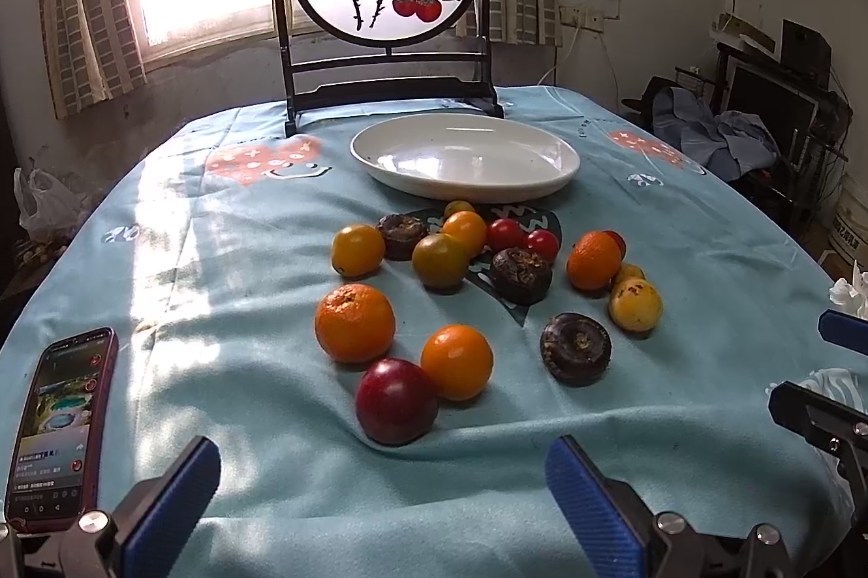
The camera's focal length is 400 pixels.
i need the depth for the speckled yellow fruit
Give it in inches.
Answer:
8.7 in.
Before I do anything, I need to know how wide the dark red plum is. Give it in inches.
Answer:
1.5 in.
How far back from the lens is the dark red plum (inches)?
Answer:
7.0 in.
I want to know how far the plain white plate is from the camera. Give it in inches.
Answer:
17.8 in.
